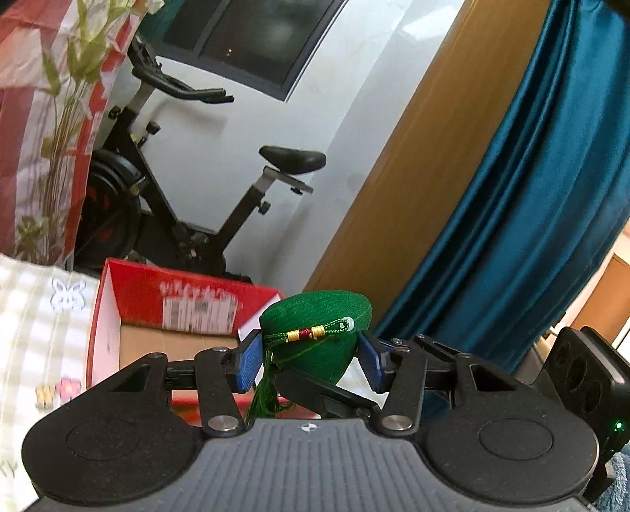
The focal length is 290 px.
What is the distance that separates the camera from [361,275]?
3.032ft

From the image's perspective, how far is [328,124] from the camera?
124.6cm

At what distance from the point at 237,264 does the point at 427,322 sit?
38.24 inches

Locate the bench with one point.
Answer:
(36, 315)

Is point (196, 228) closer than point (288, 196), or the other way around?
point (196, 228)

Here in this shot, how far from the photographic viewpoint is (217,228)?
1.36 m

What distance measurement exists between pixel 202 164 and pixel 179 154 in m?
0.12

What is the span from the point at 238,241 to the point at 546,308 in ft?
4.29

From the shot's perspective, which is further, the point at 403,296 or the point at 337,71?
the point at 337,71

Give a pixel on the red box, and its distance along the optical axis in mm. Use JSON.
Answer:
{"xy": [130, 292], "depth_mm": 399}

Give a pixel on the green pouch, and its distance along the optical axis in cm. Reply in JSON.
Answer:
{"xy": [315, 339], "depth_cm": 14.4}

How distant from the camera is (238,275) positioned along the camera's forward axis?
1529 millimetres

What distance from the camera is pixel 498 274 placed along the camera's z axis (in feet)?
2.27

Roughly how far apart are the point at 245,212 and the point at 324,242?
0.32 meters

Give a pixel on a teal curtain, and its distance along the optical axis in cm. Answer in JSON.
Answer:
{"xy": [532, 197], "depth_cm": 62.4}

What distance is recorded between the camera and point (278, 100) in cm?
115.6

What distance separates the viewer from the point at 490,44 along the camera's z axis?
1.940ft

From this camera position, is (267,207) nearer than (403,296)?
No

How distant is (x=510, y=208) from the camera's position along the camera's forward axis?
721mm

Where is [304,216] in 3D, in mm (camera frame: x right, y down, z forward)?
(-24, -226, 1298)

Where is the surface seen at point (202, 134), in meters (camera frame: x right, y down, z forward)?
(-0.476, -0.583, 1.150)
